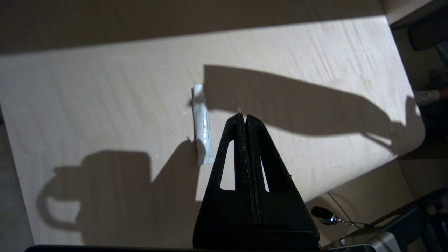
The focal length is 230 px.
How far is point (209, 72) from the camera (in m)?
0.228
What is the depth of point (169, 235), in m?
0.194
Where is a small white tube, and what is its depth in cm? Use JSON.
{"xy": [200, 102], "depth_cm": 21.2}
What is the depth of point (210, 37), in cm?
23.4
